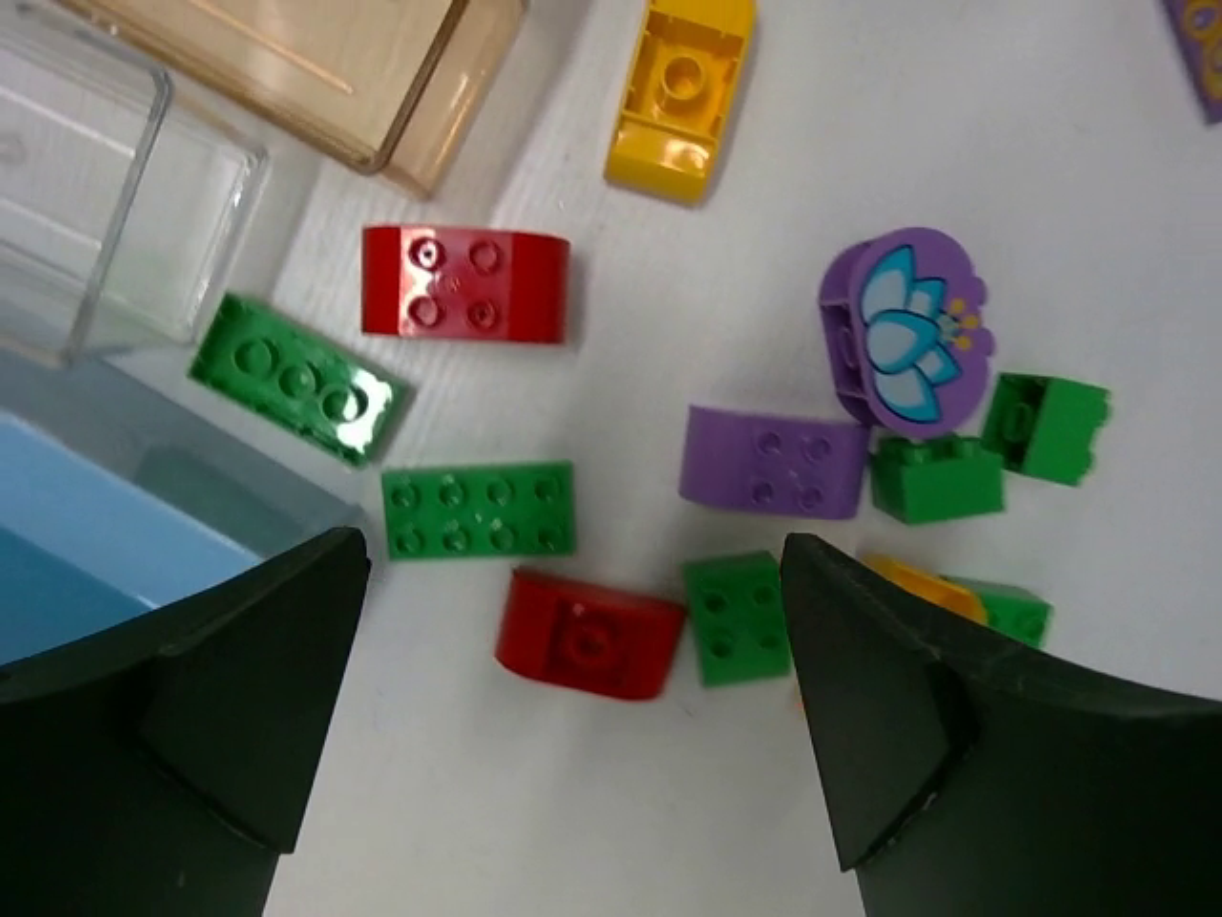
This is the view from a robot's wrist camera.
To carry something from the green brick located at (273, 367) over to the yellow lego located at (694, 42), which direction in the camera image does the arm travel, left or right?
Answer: right
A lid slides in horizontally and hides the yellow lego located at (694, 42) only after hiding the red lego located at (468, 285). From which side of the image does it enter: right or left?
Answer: left
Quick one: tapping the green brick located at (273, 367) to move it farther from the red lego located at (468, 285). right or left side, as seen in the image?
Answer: right
